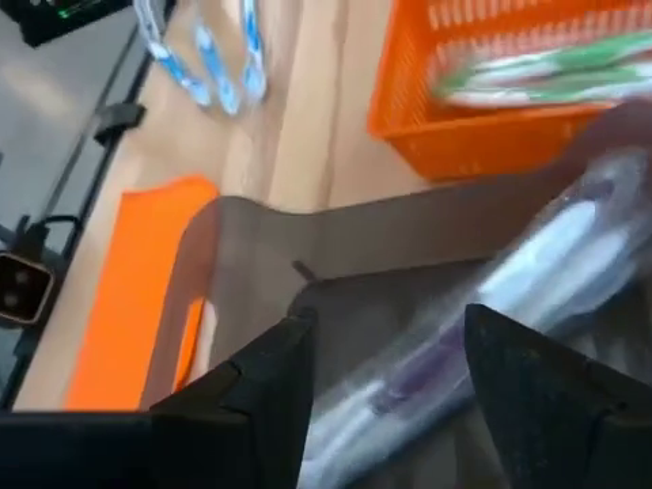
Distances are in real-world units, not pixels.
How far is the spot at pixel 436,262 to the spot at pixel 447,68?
Roughly 0.12 metres in a straight line.
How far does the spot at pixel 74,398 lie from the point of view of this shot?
Around 0.29 metres.
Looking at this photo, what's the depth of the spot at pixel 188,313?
0.19 metres or so.
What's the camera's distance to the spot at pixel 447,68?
It's roughly 0.26 metres from the lens.
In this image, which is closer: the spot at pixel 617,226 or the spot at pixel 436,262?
The closer one is the spot at pixel 617,226.
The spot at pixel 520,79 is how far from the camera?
0.22 metres from the camera.
